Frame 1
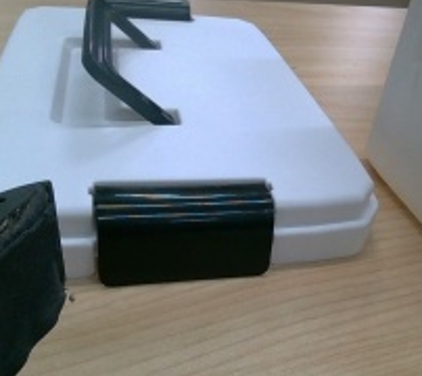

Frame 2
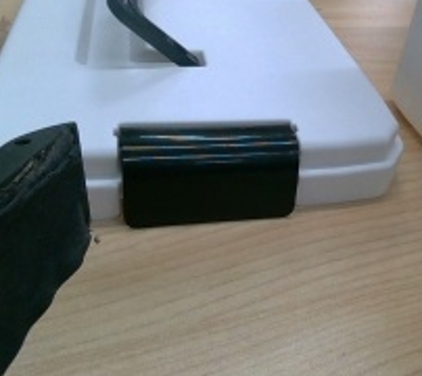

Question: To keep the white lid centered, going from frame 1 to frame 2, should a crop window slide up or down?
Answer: up

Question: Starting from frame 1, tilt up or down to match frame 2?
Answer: down

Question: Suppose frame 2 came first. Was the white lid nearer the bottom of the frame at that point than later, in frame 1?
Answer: no

